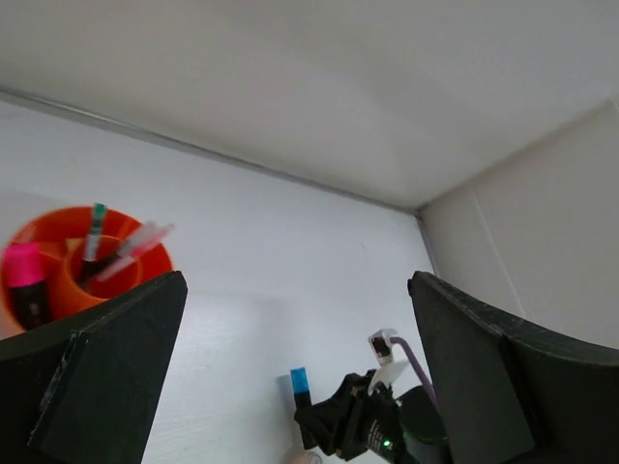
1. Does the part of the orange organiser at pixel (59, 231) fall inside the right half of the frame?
no
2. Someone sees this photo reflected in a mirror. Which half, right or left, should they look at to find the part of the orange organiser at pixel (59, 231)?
right
